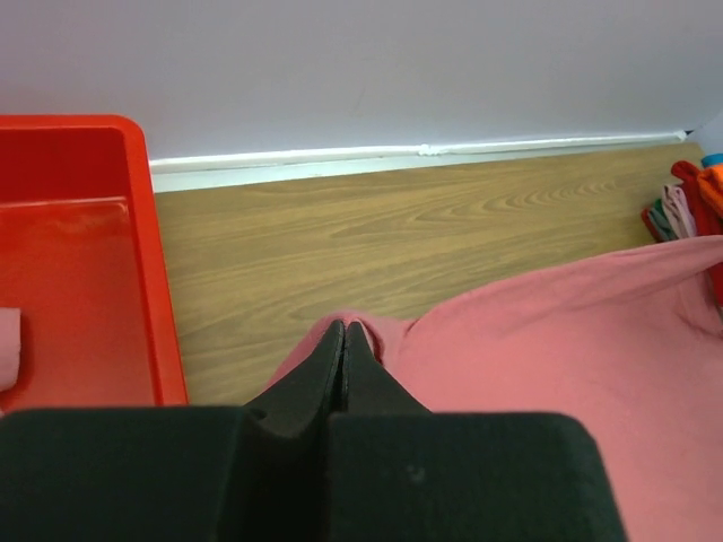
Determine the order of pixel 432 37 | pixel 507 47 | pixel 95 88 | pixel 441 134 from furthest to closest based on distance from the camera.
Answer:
1. pixel 441 134
2. pixel 507 47
3. pixel 432 37
4. pixel 95 88

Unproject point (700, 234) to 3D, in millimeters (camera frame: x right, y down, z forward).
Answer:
(392, -49, 510)

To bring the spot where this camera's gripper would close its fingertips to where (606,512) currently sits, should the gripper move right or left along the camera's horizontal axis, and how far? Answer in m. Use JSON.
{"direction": "right", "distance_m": 0.023}

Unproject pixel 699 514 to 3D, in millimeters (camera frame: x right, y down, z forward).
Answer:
(308, 219, 403)

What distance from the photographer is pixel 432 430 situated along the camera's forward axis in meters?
0.033

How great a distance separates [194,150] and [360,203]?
16.7 centimetres

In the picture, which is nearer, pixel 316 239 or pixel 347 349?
pixel 347 349

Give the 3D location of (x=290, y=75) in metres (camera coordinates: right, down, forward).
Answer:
(-0.063, -0.173, 0.378)

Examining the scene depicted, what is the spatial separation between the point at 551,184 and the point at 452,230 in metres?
0.185

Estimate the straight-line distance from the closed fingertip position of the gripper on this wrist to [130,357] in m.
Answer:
0.237

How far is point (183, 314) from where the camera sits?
0.346 m

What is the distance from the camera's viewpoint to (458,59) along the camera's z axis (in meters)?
0.426

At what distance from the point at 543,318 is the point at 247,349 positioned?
29.4 cm

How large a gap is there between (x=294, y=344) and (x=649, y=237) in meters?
0.491

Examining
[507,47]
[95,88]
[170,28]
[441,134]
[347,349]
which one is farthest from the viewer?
[441,134]

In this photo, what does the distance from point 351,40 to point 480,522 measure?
1.313 feet

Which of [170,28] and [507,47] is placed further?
[507,47]

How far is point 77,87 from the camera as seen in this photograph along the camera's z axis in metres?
0.322

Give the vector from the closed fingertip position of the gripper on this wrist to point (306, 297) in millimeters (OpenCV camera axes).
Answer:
(-44, 0, 236)

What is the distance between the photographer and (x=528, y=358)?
1.393 feet

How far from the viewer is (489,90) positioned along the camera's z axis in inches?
19.08

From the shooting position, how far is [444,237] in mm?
466

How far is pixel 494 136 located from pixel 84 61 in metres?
0.444

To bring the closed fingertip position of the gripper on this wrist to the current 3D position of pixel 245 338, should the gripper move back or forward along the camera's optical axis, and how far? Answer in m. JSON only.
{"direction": "forward", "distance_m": 0.204}

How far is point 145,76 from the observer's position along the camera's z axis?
0.333 metres

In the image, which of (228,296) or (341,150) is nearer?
(228,296)

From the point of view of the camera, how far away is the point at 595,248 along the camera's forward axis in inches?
20.89
